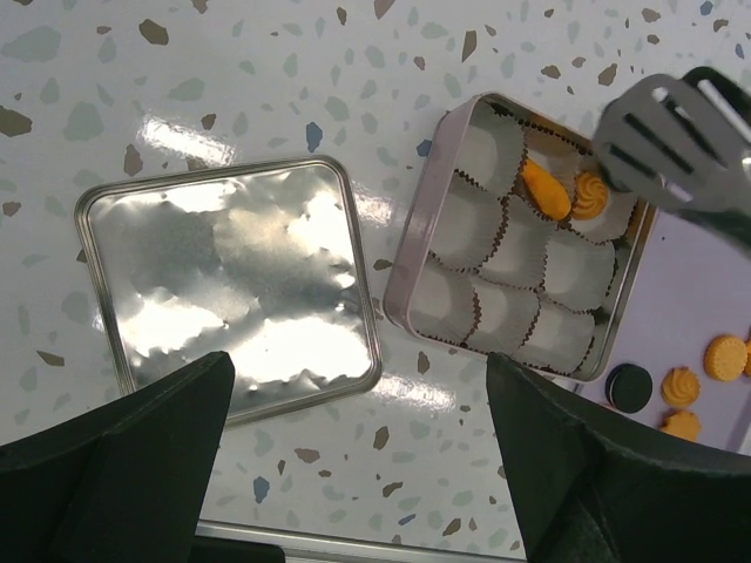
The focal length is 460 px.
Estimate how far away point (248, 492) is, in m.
0.353
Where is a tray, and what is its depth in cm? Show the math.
Pixel: (238, 260)
Opposite edges: (102, 316), (365, 270)
Size in pixels = sqrt((365 - 102)^2 + (316 - 270)^2) = 267 px
True size ≈ 18.8 cm
Distance from the camera = focal length * true size / size in pixels = 460 * 18.8 / 267 = 32.4 cm
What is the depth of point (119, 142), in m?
0.304
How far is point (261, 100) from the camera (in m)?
0.326
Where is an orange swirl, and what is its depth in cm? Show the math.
Pixel: (590, 202)
Opposite edges: (588, 218), (594, 174)
Size in pixels = sqrt((594 - 588)^2 + (218 - 174)^2) = 44 px
True size ≈ 3.8 cm
Distance from the camera = focal length * true size / size in pixels = 460 * 3.8 / 44 = 39.7 cm
